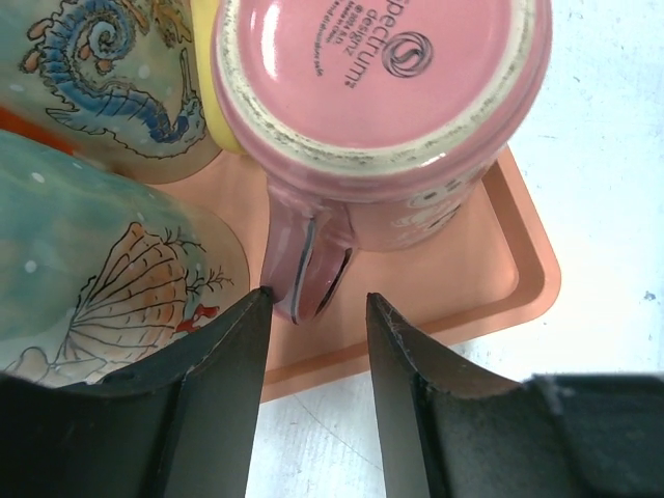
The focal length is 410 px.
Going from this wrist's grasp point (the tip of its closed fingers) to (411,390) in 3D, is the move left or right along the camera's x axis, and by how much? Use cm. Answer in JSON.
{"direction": "right", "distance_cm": 1.9}

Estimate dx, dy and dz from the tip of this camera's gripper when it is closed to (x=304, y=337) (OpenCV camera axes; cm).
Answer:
(-0.8, 2.6, 5.9)

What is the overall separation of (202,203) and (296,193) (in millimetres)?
133

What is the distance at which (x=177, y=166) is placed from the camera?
0.692 feet

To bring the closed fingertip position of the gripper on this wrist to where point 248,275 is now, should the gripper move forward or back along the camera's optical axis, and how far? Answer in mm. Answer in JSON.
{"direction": "forward", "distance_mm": 64}

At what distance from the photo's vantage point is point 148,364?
0.082 m

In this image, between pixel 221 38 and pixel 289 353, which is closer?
pixel 221 38

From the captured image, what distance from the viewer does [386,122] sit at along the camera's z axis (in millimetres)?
92

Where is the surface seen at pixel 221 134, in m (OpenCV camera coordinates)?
(-0.049, -0.054, 0.185)

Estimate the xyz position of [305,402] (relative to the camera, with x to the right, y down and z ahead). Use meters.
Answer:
(-0.013, 0.079, 0.216)

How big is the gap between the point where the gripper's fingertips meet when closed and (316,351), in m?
0.066

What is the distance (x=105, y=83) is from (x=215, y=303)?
3.68 inches

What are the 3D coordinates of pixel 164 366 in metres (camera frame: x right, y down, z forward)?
(-0.033, 0.022, 0.080)

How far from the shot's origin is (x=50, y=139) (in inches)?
6.43

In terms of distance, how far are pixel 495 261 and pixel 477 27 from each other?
0.422 ft

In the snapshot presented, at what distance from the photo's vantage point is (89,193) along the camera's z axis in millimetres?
114

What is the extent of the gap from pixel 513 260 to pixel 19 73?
20.7cm

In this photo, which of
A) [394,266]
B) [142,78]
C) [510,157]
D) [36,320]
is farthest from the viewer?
[394,266]

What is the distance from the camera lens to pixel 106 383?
0.228 feet

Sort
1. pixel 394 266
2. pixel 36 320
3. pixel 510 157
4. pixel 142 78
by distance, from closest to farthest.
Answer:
pixel 36 320, pixel 142 78, pixel 510 157, pixel 394 266

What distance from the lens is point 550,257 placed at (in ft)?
0.577

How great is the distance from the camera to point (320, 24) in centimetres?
9.9

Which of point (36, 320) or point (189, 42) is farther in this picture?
point (189, 42)

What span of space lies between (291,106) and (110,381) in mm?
69

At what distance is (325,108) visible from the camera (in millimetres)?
94

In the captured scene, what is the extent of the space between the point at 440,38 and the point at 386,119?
0.078 ft

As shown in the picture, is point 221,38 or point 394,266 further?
point 394,266
